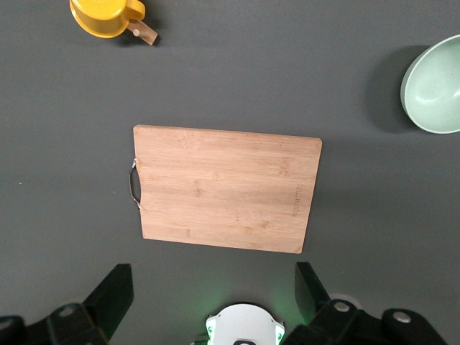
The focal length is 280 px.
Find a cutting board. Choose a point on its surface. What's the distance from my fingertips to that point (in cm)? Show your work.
Where the fingertips would meet: at (214, 280), depth ≈ 16.4 cm
Cutting board: at (235, 190), depth ≈ 52.1 cm
Forward = object depth - fingertip depth = 52.1 - 16.4 = 35.7 cm
Right of the fingertips ≈ 1.6 cm
Down from the fingertips ≈ -3.5 cm
Straight-line distance = sqrt(forward^2 + right^2 + down^2) = sqrt(35.7^2 + 1.6^2 + (-3.5)^2) = 35.9 cm
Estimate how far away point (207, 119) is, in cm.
48.7
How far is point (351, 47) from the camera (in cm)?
42.6
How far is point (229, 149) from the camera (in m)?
0.492
